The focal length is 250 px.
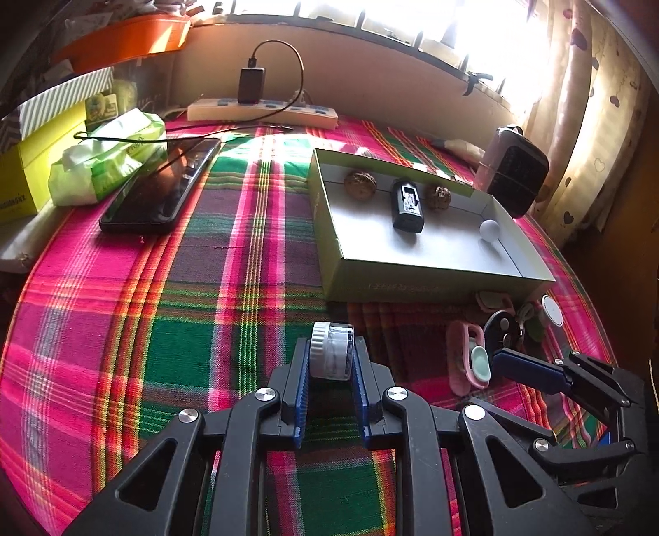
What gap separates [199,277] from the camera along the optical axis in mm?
141

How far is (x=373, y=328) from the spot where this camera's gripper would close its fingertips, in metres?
0.032

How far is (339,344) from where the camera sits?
10.7 cm

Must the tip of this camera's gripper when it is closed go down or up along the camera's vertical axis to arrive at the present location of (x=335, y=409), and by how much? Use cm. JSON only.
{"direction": "down", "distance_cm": 2.8}

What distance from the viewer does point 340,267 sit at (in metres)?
0.127

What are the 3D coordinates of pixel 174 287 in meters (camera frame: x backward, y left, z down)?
(-0.132, 0.093, 0.005)

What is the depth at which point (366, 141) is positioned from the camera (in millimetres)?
374

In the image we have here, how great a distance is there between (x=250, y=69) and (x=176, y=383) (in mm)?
430

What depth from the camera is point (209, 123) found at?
0.311 m

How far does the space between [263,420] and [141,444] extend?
0.244 feet

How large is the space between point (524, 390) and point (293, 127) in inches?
17.16

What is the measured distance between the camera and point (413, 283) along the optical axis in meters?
0.145

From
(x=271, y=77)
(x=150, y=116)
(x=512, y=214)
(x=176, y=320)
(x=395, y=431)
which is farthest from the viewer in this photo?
(x=271, y=77)

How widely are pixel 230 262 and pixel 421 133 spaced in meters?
0.599

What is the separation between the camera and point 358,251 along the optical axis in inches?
7.28

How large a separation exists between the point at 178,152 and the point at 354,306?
25.0cm

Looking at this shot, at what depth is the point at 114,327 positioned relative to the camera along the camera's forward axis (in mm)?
104

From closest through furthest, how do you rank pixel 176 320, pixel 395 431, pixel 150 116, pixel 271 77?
1. pixel 395 431
2. pixel 176 320
3. pixel 150 116
4. pixel 271 77

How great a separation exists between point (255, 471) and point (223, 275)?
0.393 ft

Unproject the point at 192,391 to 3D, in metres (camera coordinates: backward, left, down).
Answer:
(-0.100, 0.066, 0.053)

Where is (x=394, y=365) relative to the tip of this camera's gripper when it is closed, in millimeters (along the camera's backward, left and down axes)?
(-4, -37, 13)

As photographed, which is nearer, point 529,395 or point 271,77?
point 529,395

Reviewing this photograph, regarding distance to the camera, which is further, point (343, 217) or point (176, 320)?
point (343, 217)

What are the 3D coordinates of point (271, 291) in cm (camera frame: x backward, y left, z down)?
(-14.7, 3.4, 0.6)

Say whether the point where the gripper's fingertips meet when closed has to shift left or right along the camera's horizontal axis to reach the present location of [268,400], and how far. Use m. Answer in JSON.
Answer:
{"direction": "left", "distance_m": 0.020}

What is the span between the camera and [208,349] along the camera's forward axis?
0.381 ft
